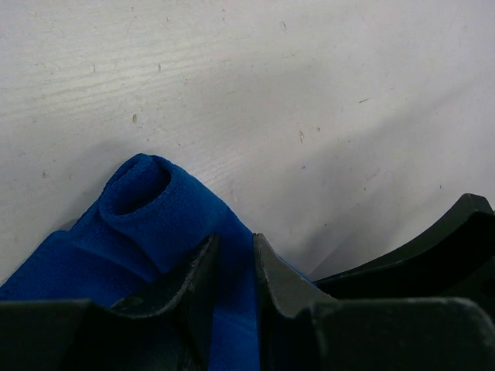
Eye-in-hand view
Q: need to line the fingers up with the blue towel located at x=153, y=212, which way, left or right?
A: left
